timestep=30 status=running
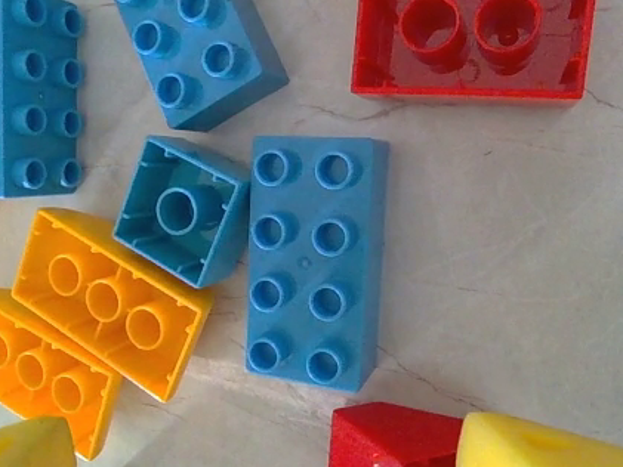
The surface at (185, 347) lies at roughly 15.8 centimeters from the camera.
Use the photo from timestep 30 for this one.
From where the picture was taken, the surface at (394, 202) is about 15.8 centimeters away.
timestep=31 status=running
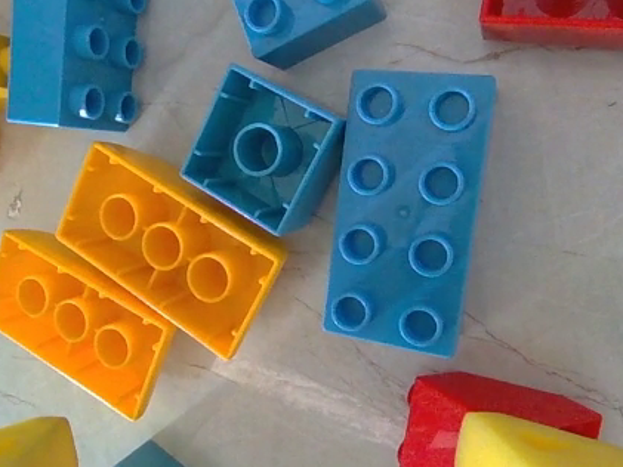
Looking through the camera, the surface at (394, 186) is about 13.5 centimeters away.
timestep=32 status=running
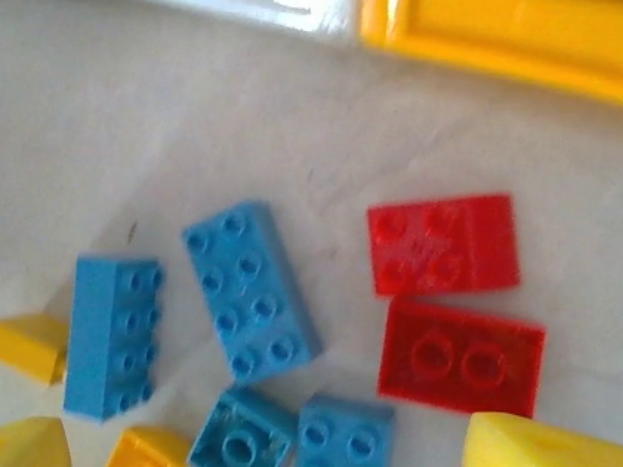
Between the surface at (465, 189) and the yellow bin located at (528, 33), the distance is 6.0 centimeters.
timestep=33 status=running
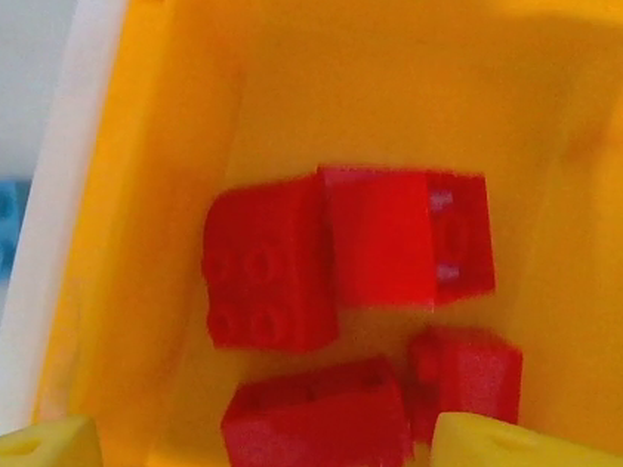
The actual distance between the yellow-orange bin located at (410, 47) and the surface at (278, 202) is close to 6.5 centimeters.
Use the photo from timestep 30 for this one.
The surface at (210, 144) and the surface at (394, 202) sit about 5.8 centimeters from each other.
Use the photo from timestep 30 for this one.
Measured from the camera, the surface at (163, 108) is 15.7 centimeters away.
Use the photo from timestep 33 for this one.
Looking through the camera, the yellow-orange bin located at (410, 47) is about 17.6 centimeters away.
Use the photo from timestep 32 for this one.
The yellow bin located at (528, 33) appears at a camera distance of 16.9 centimeters.
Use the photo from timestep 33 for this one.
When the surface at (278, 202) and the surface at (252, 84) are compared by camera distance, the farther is the surface at (252, 84).
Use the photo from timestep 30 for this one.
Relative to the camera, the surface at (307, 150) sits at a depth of 14.5 centimeters.
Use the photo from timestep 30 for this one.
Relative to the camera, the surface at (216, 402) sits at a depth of 18.3 centimeters.
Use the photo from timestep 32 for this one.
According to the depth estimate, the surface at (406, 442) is 21.7 centimeters from the camera.
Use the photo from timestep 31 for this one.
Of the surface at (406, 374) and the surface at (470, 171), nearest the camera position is the surface at (470, 171).
